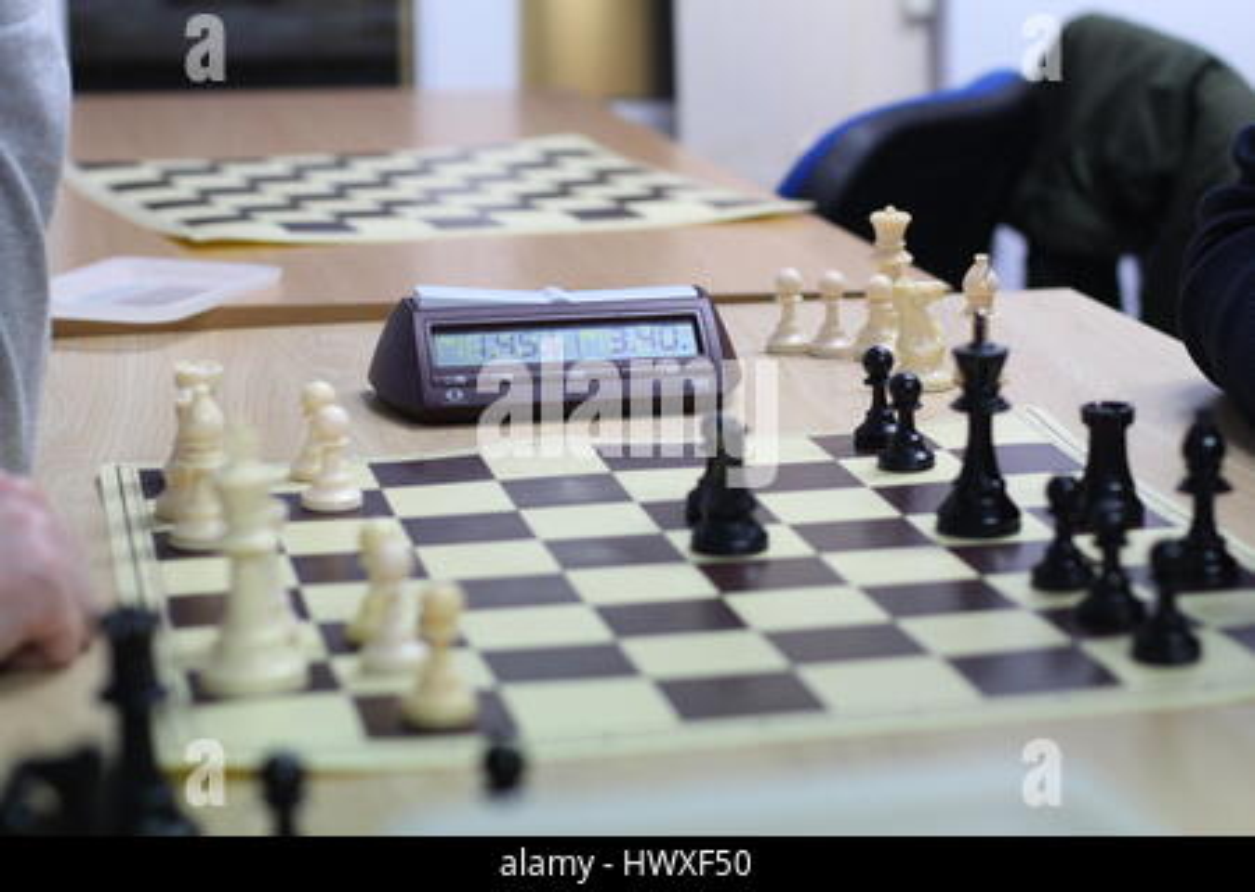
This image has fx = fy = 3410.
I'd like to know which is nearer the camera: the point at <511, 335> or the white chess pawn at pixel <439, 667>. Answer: the white chess pawn at pixel <439, 667>
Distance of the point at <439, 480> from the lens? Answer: 1.41 m
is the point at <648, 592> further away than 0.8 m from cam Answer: yes
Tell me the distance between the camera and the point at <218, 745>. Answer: 1.11 m
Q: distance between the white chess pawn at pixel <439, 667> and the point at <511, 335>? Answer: 0.42 m
